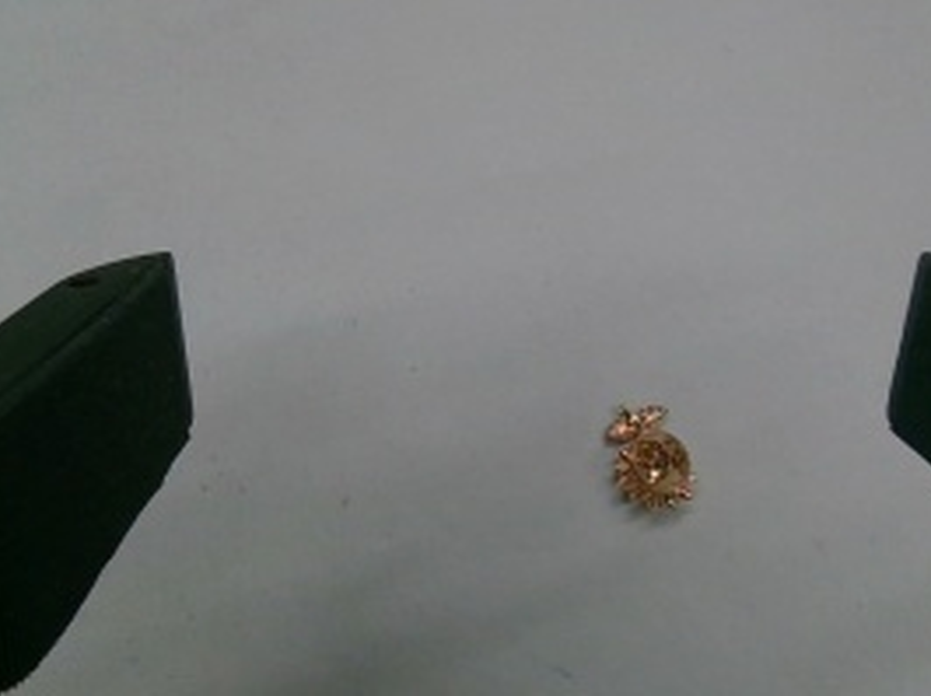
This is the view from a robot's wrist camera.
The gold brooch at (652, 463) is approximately 14 mm in width.
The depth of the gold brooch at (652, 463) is 143 mm.
